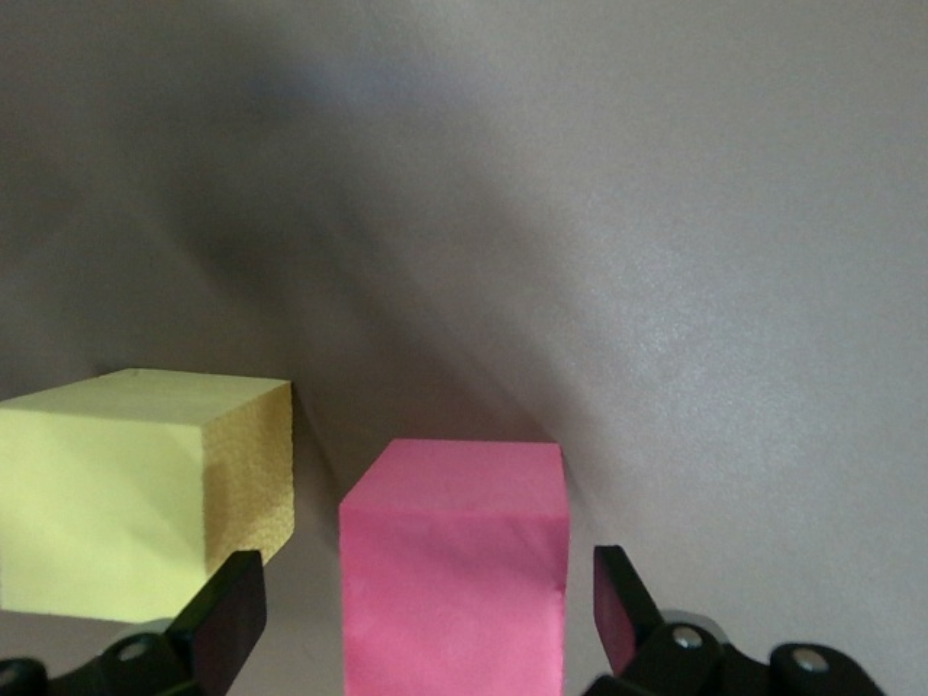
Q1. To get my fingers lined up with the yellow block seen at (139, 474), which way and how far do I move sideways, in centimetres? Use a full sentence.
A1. Laterally, the yellow block seen at (139, 474) lies away from the gripper tips by 7 centimetres to the left.

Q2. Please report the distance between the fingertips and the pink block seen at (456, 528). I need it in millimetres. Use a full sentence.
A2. The pink block seen at (456, 528) is located 28 millimetres from the end effector's fingertips.

